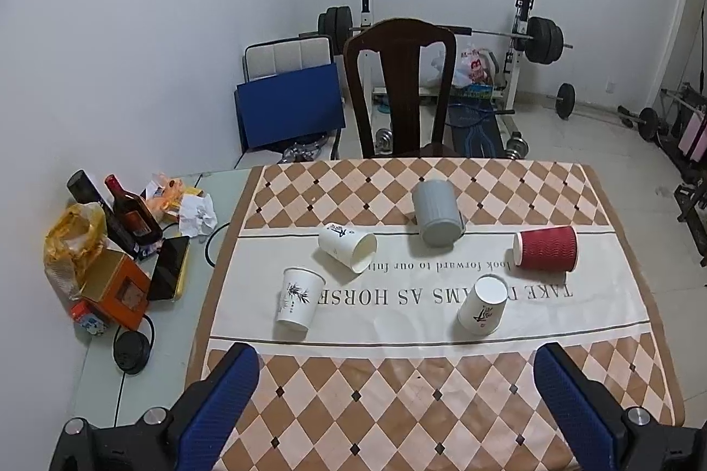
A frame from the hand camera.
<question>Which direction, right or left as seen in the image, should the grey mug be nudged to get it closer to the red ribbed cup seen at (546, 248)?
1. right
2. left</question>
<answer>1</answer>
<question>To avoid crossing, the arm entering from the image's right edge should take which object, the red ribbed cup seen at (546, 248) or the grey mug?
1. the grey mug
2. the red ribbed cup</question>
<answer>2</answer>
